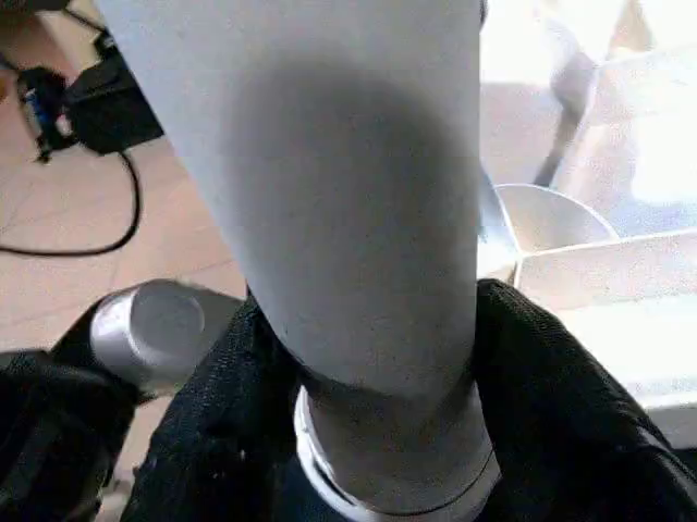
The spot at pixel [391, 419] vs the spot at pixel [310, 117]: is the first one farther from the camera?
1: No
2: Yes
2
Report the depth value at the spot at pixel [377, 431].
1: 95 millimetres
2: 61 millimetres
1
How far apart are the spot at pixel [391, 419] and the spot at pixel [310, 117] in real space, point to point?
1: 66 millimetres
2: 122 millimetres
1
